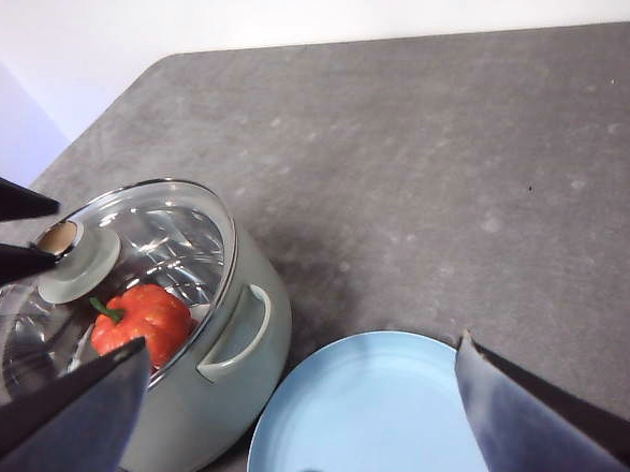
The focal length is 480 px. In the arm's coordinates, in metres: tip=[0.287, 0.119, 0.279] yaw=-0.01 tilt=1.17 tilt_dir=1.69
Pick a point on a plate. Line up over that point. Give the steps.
Plate: at (381, 430)
Spot straight below the gripper: below the picture
Error right in the picture ≈ -0.013 m
Error up in the picture ≈ 0.093 m
Picture right, in the arm's axes = (cos(yaw), sin(yaw)) = (cos(-0.01), sin(-0.01)) = (1.000, -0.010)
Picture up, in the arm's axes = (-sin(yaw), cos(yaw)) = (0.010, 1.000)
Move = error right × picture right + error up × picture up = -0.013 × (1.000, -0.010) + 0.093 × (0.010, 1.000) = (-0.012, 0.093) m
New position = tip + move = (0.287, 0.119) + (-0.012, 0.093) = (0.275, 0.212) m
Length of the move = √((-0.012)² + 0.093²) = 0.094 m
Lined up to begin with (within 0.02 m)? 0.094 ≥ 0.02, so no
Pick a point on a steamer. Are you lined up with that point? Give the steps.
Steamer: at (225, 375)
Spot straight below the gripper: below the picture
Error right in the picture ≈ -0.103 m
Error up in the picture ≈ 0.099 m
Picture right, in the arm's axes = (cos(yaw), sin(yaw)) = (cos(-0.01), sin(-0.01)) = (1.000, -0.010)
Picture up, in the arm's axes = (-sin(yaw), cos(yaw)) = (0.010, 1.000)
Move = error right × picture right + error up × picture up = -0.103 × (1.000, -0.010) + 0.099 × (0.010, 1.000) = (-0.102, 0.100) m
New position = tip + move = (0.287, 0.119) + (-0.102, 0.100) = (0.185, 0.219) m
Length of the move = √((-0.102)² + 0.100²) = 0.143 m
Lined up (within 0.02 m)? 0.143 ≥ 0.02, so no
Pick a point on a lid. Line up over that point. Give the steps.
Lid: at (157, 241)
Spot straight below the gripper: below the picture
Error right in the picture ≈ -0.208 m
Error up in the picture ≈ 0.279 m
Picture right, in the arm's axes = (cos(yaw), sin(yaw)) = (cos(-0.01), sin(-0.01)) = (1.000, -0.010)
Picture up, in the arm's axes = (-sin(yaw), cos(yaw)) = (0.010, 1.000)
Move = error right × picture right + error up × picture up = -0.208 × (1.000, -0.010) + 0.279 × (0.010, 1.000) = (-0.205, 0.281) m
New position = tip + move = (0.287, 0.119) + (-0.205, 0.281) = (0.082, 0.400) m
Length of the move = √((-0.205)² + 0.281²) = 0.348 m
Lined up to begin with (within 0.02 m)? 0.348 ≥ 0.02, so no
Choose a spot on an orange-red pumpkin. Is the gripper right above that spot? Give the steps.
Orange-red pumpkin: at (143, 320)
Spot straight below the gripper: below the picture
Error right in the picture ≈ -0.187 m
Error up in the picture ≈ 0.167 m
Picture right, in the arm's axes = (cos(yaw), sin(yaw)) = (cos(-0.01), sin(-0.01)) = (1.000, -0.010)
Picture up, in the arm's axes = (-sin(yaw), cos(yaw)) = (0.010, 1.000)
Move = error right × picture right + error up × picture up = -0.187 × (1.000, -0.010) + 0.167 × (0.010, 1.000) = (-0.185, 0.169) m
New position = tip + move = (0.287, 0.119) + (-0.185, 0.169) = (0.102, 0.288) m
Length of the move = √((-0.185)² + 0.169²) = 0.251 m
Lined up (within 0.02 m)? 0.251 ≥ 0.02, so no
